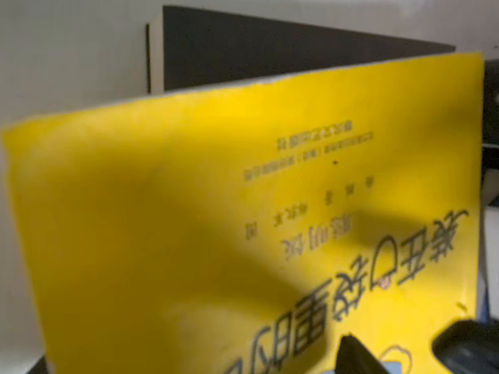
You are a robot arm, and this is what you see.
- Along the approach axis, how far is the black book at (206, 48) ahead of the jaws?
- 4.7 centimeters.
